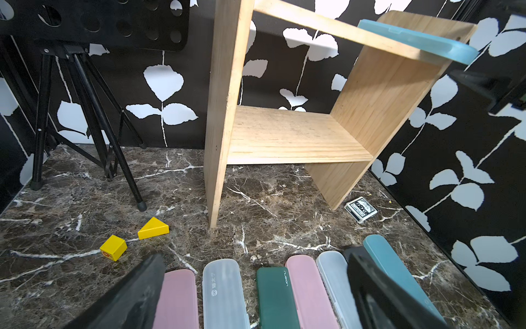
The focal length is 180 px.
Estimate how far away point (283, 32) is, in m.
0.522
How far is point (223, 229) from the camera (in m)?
0.454
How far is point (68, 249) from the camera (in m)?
0.348
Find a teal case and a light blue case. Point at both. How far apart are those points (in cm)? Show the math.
Teal case: at (278, 313), depth ≈ 34.0 cm
Light blue case: at (448, 48), depth ≈ 26.6 cm
Difference in the image plane ≈ 47.9 cm
Depth difference = 34.0 − 26.6 = 7.4 cm
Distance = √(difference in the image plane² + depth difference²) = √(47.9² + 7.4²) = 48.5 cm
